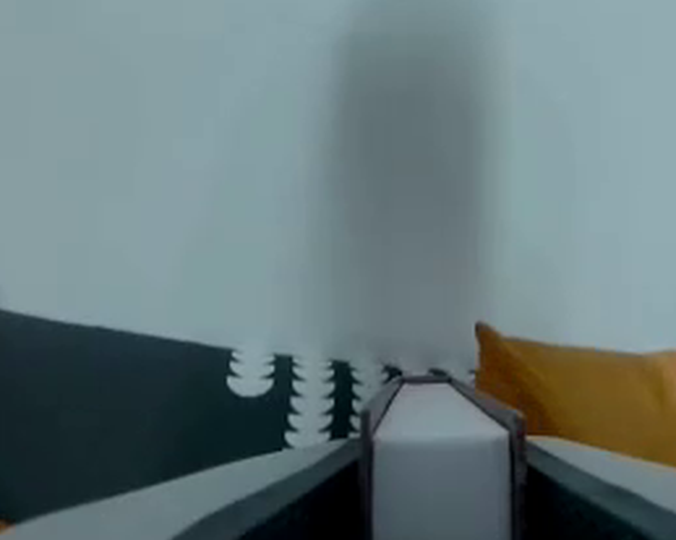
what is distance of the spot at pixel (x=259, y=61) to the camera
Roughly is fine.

Somewhere near 0.41 m.

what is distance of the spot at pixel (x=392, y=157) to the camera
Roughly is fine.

Somewhere near 0.47 m.

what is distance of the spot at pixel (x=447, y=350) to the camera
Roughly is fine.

Somewhere near 0.54 m.

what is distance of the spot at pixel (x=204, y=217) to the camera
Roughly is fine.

Somewhere near 0.43 m.

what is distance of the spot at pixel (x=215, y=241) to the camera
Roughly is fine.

Somewhere near 0.44 m.

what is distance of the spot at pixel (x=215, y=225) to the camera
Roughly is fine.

Somewhere near 0.44 m.

